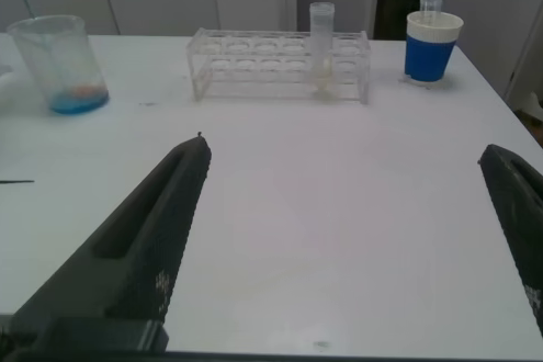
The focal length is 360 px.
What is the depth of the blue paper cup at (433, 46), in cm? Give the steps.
Real size ≈ 9.1 cm
Edges: (432, 81), (435, 17)
Size in the image = √((435 − 432)² + (81 − 17)²) = 64 px
Distance = focal length × real size / size in the image = 360 × 9.1 / 64 = 51.2 cm
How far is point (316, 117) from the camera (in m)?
0.461
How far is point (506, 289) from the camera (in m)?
0.275
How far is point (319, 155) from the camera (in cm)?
40.1
